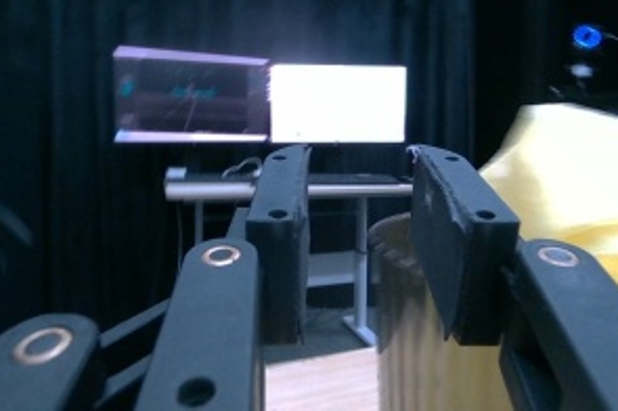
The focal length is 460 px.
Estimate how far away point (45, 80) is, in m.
1.850
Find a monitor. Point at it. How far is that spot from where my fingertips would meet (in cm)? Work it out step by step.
Where the fingertips would meet: at (359, 187), depth ≈ 11.2 cm
Monitor: at (336, 101), depth ≈ 195.0 cm
Forward = object depth − fingertip depth = 195.0 − 11.2 = 183.8 cm
Right of the fingertips ≈ 7.6 cm
Down from the fingertips ≈ -25.8 cm
Distance = √(forward² + right² + down²) = √(183.8² + 7.6² + (-25.8)²) = 185.8 cm
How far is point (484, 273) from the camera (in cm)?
7.9
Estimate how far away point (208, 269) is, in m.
0.070
